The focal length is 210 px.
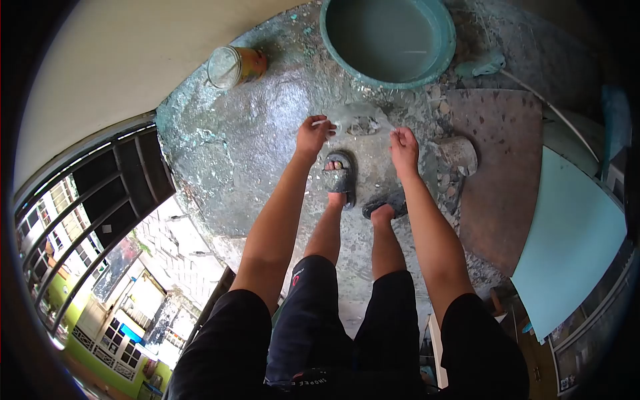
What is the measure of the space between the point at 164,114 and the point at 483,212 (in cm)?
201.5

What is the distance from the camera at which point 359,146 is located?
32.74 inches

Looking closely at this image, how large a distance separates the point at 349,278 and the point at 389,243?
2.337ft

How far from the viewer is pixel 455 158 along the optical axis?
63.1 centimetres

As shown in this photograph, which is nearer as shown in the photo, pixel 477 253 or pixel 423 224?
pixel 423 224

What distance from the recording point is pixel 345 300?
1.48 metres

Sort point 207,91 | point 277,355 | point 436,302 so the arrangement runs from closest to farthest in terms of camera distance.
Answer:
point 436,302 → point 277,355 → point 207,91

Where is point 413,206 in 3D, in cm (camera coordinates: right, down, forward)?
(18.2, 2.4, 40.8)

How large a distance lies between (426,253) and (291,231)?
0.27 metres

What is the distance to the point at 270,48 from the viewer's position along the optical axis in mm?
687

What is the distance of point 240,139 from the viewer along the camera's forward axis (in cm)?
97.3

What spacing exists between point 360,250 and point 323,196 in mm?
410

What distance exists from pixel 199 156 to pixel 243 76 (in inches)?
30.25

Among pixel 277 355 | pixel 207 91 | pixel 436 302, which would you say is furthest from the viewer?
pixel 207 91

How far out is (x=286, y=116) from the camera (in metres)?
0.84

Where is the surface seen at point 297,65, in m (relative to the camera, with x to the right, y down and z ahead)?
(-0.122, -0.529, 0.712)

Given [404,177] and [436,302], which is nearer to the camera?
[436,302]

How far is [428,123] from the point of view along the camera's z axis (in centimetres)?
74.8

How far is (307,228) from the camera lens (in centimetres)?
115.0

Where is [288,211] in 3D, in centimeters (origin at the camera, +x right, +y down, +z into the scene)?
(-7.3, 3.2, 37.8)

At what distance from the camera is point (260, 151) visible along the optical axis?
0.97 metres

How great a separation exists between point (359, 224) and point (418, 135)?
546 millimetres

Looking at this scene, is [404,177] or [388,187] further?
[388,187]
